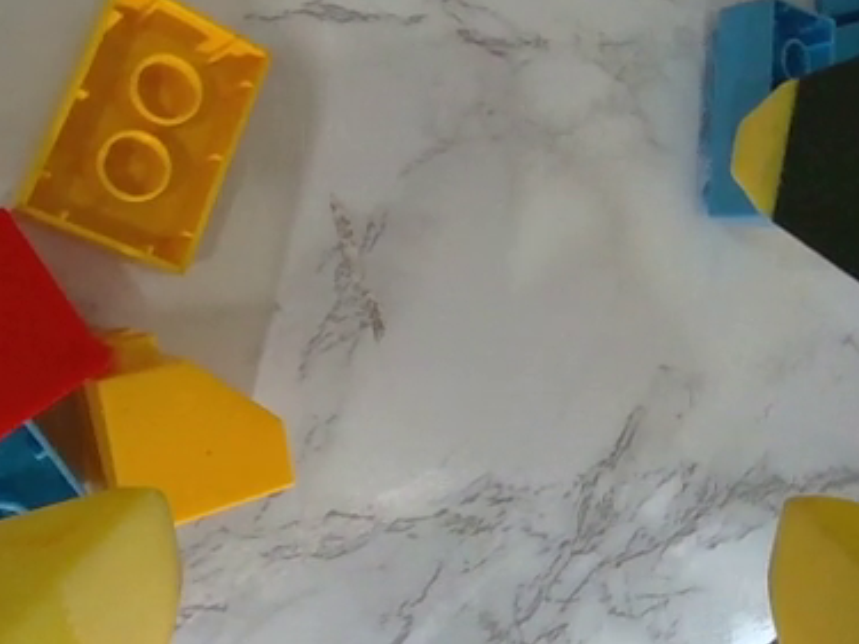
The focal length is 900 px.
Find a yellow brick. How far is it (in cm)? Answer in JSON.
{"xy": [145, 131], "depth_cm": 16.8}
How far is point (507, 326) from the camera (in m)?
0.239
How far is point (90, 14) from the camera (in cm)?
18.1
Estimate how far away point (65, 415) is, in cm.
16.8
